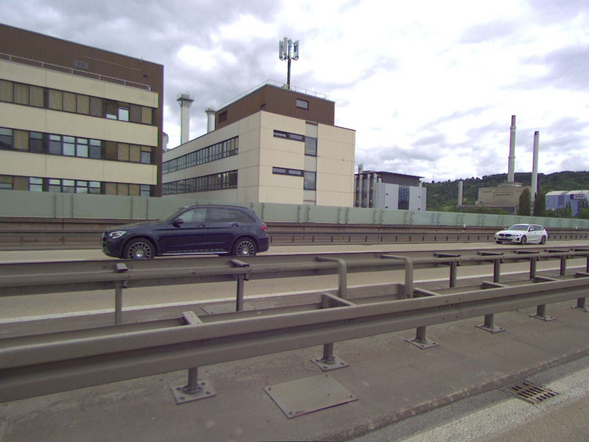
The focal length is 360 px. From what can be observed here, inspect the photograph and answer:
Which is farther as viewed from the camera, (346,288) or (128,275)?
(346,288)

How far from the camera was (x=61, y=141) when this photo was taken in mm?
36910

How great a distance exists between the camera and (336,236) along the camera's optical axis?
74.7ft

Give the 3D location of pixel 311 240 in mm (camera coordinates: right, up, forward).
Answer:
(958, -1023, 19564)

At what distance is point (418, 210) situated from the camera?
26.5 meters

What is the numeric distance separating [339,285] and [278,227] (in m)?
4.83

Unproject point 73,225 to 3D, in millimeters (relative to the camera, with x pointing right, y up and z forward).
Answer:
(-8763, -170, 14545)

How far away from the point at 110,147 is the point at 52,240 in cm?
2778

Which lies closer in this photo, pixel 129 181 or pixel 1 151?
pixel 1 151

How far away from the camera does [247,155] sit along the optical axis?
42680mm

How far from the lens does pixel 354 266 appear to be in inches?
225

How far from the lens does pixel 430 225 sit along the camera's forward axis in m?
27.4

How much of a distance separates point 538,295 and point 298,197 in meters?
39.5

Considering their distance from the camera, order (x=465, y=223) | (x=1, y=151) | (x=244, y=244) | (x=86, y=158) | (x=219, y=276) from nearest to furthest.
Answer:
(x=219, y=276) < (x=244, y=244) < (x=465, y=223) < (x=1, y=151) < (x=86, y=158)

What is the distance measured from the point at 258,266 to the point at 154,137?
136ft

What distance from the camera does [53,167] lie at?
3641 cm

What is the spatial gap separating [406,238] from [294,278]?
720 inches

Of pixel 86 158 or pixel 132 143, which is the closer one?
pixel 86 158

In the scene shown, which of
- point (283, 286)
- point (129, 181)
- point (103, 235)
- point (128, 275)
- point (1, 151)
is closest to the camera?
point (128, 275)

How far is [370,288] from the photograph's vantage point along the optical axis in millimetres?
5926

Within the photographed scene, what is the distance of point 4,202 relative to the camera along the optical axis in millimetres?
14573

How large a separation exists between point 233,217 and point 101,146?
33743 millimetres

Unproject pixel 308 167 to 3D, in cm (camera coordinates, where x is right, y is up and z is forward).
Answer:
(176, 640, 4493)
